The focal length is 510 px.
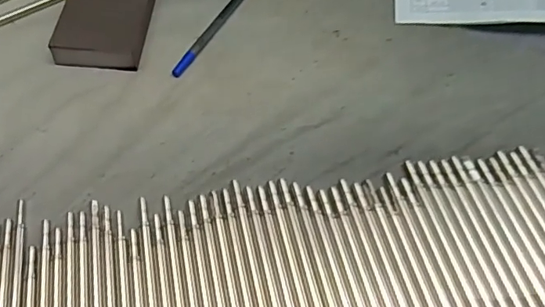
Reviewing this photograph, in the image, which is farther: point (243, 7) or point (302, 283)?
point (243, 7)

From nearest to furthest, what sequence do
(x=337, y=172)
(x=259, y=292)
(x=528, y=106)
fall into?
1. (x=259, y=292)
2. (x=337, y=172)
3. (x=528, y=106)

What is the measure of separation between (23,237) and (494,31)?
392 mm

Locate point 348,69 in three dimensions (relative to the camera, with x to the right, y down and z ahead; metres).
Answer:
(0.057, -0.066, 0.406)

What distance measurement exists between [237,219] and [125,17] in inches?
7.15

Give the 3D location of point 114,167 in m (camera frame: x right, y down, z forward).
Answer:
(-0.110, 0.010, 0.341)

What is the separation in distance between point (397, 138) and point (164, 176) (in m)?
0.165

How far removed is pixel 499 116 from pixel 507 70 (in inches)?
1.86

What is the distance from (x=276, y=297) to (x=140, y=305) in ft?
0.262

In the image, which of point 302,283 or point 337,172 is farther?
point 337,172

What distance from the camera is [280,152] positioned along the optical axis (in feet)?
1.189

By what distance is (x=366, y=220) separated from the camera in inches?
13.35

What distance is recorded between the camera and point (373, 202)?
1.137 feet

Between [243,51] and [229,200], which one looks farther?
[243,51]

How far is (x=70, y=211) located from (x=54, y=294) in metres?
0.054

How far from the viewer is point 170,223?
323 mm

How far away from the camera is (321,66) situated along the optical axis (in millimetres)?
406

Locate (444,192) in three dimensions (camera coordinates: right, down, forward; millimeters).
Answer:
(108, 24, 356)

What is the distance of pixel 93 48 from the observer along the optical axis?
0.372 meters

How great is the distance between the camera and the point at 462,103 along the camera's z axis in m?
0.396

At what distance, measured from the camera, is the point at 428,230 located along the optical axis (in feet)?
1.114

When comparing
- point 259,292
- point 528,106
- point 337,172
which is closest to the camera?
point 259,292

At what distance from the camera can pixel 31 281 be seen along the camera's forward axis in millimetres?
294
